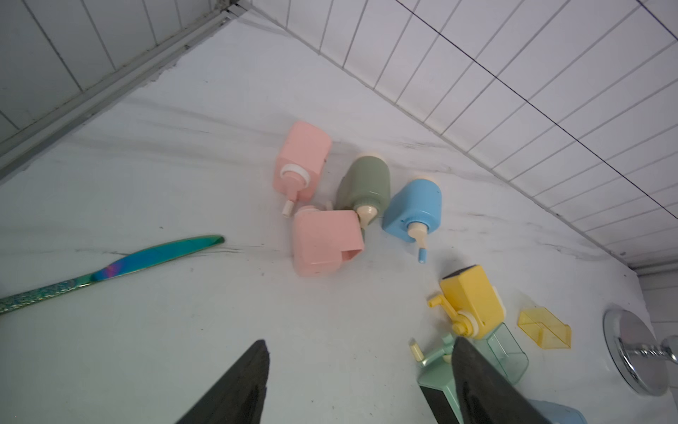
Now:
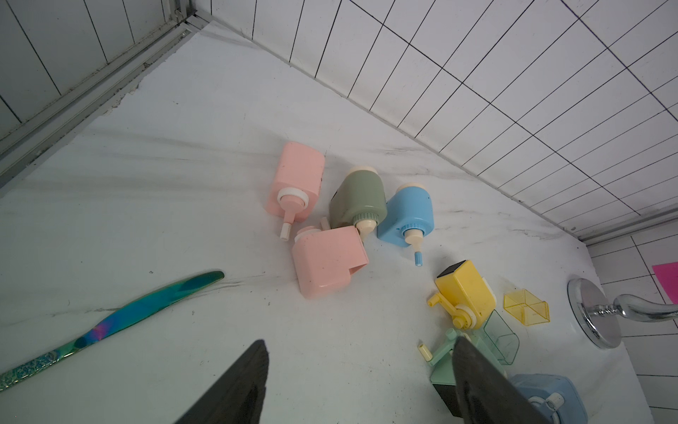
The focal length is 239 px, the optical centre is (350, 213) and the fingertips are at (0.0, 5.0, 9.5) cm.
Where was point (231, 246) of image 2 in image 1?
[235, 215]
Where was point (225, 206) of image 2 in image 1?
[236, 178]
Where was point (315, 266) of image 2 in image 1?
[307, 242]
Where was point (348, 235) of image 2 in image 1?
[345, 218]
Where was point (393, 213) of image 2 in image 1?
[399, 204]
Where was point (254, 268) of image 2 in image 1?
[254, 239]
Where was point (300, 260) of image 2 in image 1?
[296, 237]
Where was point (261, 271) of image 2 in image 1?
[260, 242]
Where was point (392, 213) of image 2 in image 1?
[398, 205]
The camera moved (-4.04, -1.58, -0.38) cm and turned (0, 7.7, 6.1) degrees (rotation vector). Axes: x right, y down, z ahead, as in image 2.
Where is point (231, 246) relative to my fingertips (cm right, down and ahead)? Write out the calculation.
Same point in image 1: (235, 215)
Lens distortion: small
Corrected for the turn = (235, 215) rotated by (0, -7.7, -6.1) degrees = (193, 230)
Disparity in x = 193 - 231 = -38 px
Pixels from centre = 193 - 350 = -157 px
Depth = (focal length * move right - pixels from centre * move ahead) / disparity = (239 * (-4.04) - (-157) * (-0.38)) / (-38) = (-965.56 - 59.66) / (-38) = -1025.22 / (-38) = 27.0 cm
Right of the camera ≈ -13.5 cm
Down from the camera ≈ 3.6 cm
From the fingertips = (right, down, depth) - fingertips = (-13.5, 3.6, 27.0) - (0.0, 5.0, 9.5) = (-13.5, -1.4, 17.5) cm
Between the fingers? no
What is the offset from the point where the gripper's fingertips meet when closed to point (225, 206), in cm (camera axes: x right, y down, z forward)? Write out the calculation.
Same point in image 1: (236, 178)
Lens distortion: small
Corrected for the turn = (236, 178) rotated by (0, -7.7, -6.1) degrees = (190, 190)
Disparity in x = 190 - 225 = -35 px
Pixels from centre = 190 - 350 = -160 px
Depth = (focal length * move right - pixels from centre * move ahead) / disparity = (239 * (-4.04) - (-160) * (-0.38)) / (-35) = (-965.56 - 60.8) / (-35) = -1026.36 / (-35) = 29.3 cm
Right of the camera = (x - centre x) * depth / focal length = (225 - 350) * 29.3 / 239 = -15.3 cm
Down from the camera = (y - centre y) * depth / focal length = (206 - 213) * 29.3 / 239 = -0.9 cm
From the fingertips = (right, down, depth) - fingertips = (-15.3, -0.9, 29.3) - (0.0, 5.0, 9.5) = (-15.3, -5.9, 19.8) cm
Between the fingers? no
